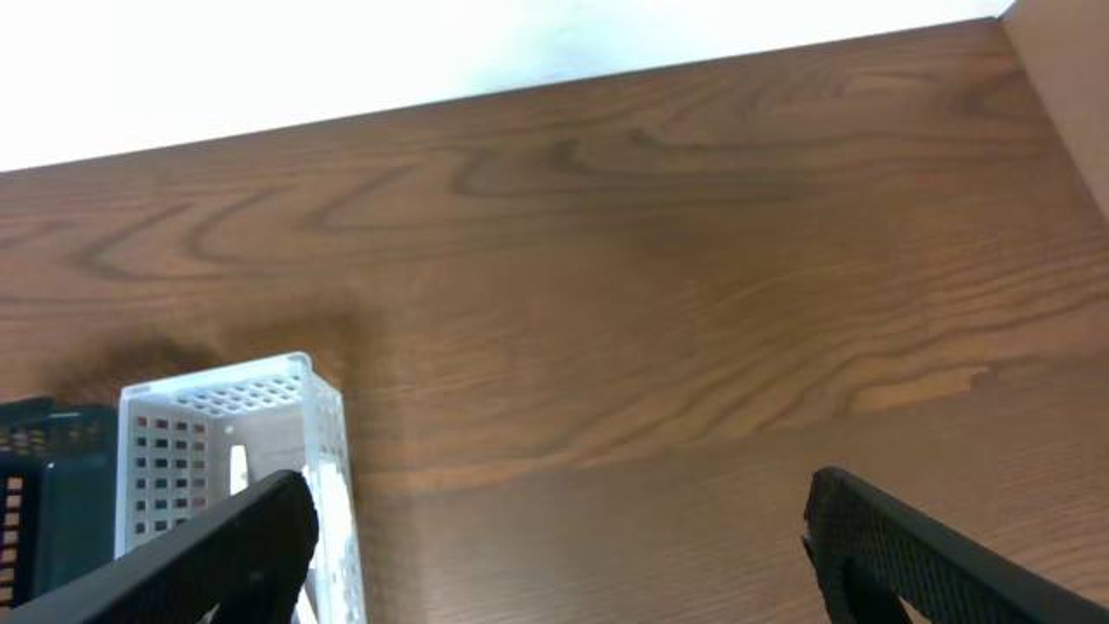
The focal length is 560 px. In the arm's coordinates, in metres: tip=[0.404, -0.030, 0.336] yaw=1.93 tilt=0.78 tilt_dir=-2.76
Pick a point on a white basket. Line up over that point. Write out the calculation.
White basket: pixel (260, 404)
Spot straight below the gripper: (557, 514)
Gap right in the image ≈ -0.229 m
Gap up in the image ≈ 0.076 m
Image right, in the arm's axes = (cos(yaw), sin(yaw)) = (cos(1.93), sin(1.93)) = (-0.352, 0.936)
Image up, in the arm's axes = (-sin(yaw), cos(yaw)) = (-0.936, -0.352)
Move = gap right × image right + gap up × image up = -0.229 × (-0.352, 0.936) + 0.076 × (-0.936, -0.352) = (0.009, -0.241) m
New position = tip + move = (0.404, -0.030) + (0.009, -0.241) = (0.413, -0.271) m
Length of the move = √(0.009² + (-0.241)²) = 0.241 m
Lined up before the move (within 0.02 m)? 0.241 ≥ 0.02, so no
